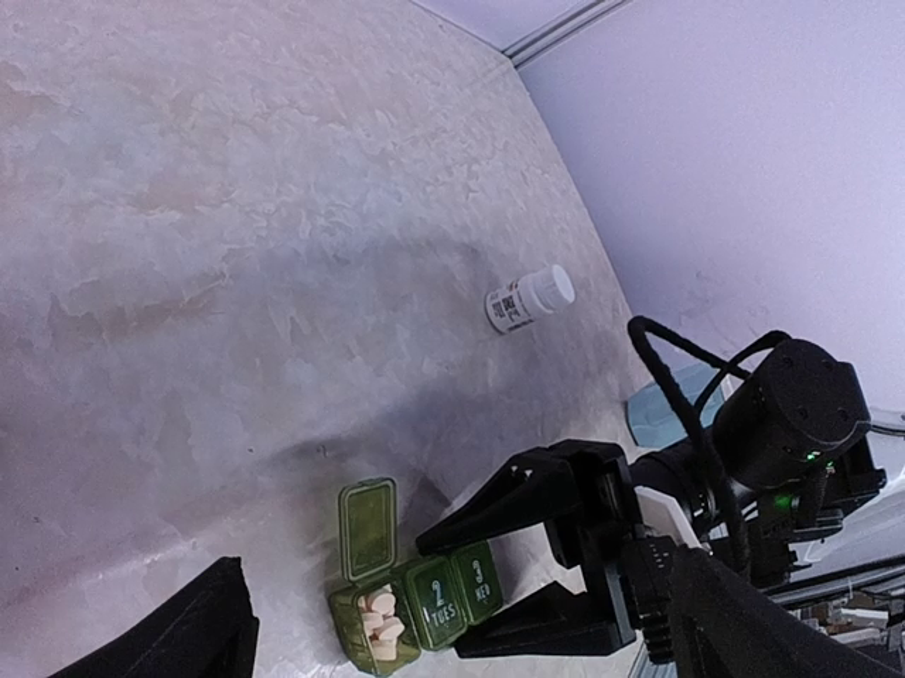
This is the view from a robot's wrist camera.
**the lid or the white pill bottle nearer to camera
Reply in plain English.**
The lid is in front.

**Can the hand, opened 1cm, get around the white pill bottle?**
No.

**distance the white pill bottle near (x=530, y=300) and the lid near (x=365, y=526)
In centimeters, please. Reply in plain English.**
It comes to 20.3cm.

**Along its longest axis, how long is the white pill bottle in centimeters? Reply in plain English.**
Around 6.4cm long.

